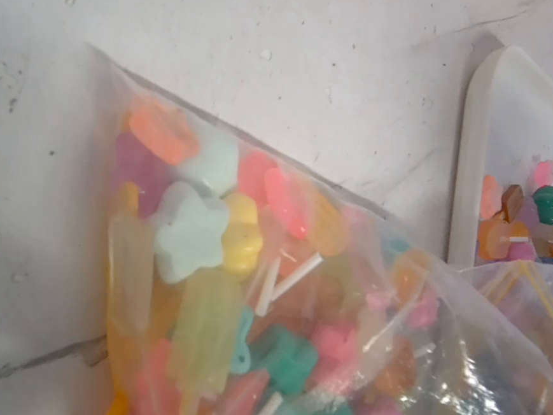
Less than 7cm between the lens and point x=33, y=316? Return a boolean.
False
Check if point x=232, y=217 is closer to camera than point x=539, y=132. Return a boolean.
True
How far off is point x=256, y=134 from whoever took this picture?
Approximately 14cm.
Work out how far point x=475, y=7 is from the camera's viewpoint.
Approximately 26cm.
